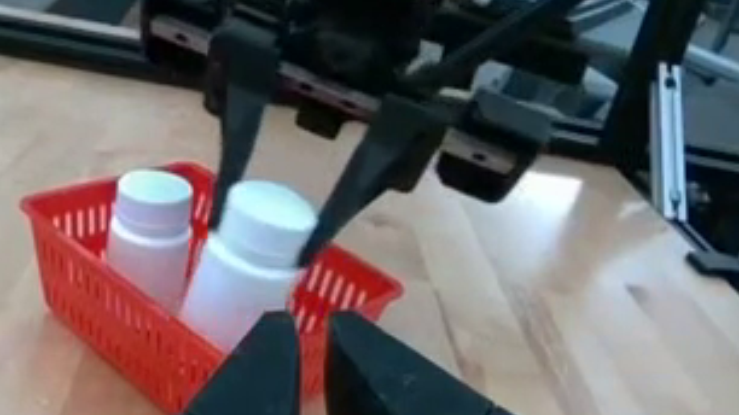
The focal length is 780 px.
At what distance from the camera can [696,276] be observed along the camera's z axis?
60.3cm

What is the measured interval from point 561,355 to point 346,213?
194mm

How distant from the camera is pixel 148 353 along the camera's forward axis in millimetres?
322

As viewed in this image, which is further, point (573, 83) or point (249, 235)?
point (573, 83)

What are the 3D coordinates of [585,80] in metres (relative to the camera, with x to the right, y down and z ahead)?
(0.266, -0.161, 1.046)

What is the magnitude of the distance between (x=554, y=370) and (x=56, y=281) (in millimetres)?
266

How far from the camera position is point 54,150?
53.0 centimetres

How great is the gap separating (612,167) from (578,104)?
269mm

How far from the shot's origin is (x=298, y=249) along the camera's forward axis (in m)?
0.31

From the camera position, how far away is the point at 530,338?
46.6 centimetres

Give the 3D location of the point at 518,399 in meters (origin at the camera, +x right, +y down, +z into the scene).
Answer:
(0.072, 0.096, 0.408)

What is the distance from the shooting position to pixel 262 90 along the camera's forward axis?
12.90 inches

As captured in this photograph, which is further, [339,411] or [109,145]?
[109,145]

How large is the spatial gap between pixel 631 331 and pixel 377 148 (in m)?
0.25

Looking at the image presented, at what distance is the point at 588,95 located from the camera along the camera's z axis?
1.03 metres

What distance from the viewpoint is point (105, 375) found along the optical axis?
339 mm

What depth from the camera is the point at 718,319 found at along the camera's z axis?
21.50 inches

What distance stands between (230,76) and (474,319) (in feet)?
0.73

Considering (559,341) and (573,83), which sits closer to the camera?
(559,341)

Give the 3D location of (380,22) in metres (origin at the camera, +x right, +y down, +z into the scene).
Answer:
(0.003, -0.077, 0.332)

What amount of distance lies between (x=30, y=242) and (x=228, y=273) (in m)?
0.17

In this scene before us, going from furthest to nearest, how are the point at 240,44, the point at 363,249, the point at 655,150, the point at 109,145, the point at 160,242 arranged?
the point at 655,150, the point at 109,145, the point at 363,249, the point at 160,242, the point at 240,44

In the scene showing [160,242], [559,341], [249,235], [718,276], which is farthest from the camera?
[718,276]
